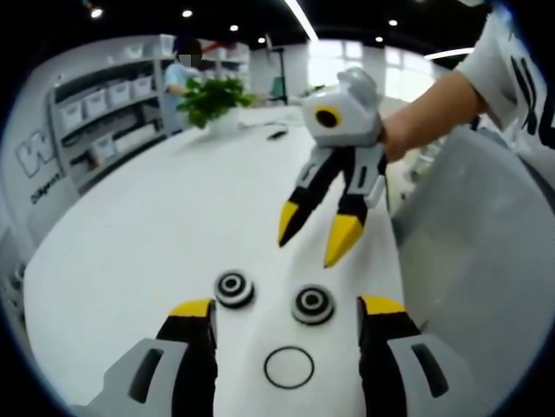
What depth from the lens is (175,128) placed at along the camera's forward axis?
168.6 centimetres

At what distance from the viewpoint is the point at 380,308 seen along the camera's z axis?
8.0 centimetres

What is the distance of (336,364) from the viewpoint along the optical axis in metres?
0.116

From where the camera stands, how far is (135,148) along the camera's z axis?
1721 mm

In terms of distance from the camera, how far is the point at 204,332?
0.068 metres

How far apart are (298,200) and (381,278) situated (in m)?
0.134

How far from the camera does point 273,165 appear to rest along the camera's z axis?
452 mm

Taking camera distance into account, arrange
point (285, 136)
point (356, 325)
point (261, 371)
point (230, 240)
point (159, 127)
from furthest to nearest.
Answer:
point (159, 127), point (285, 136), point (230, 240), point (356, 325), point (261, 371)

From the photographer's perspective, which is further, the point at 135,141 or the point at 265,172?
the point at 135,141

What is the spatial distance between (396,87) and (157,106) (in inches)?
193.86

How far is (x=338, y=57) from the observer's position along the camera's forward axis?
3.213 m

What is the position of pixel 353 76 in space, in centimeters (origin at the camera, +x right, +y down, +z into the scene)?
(7.1, -12.7, 13.5)

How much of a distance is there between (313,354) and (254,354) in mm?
54

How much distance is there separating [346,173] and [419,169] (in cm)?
126.1

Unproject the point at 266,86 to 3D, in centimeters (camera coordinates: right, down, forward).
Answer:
(-31.5, -311.1, 404.6)

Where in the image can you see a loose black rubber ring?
[288,368]

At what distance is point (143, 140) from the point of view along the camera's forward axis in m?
1.834

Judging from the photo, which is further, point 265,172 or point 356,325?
point 265,172
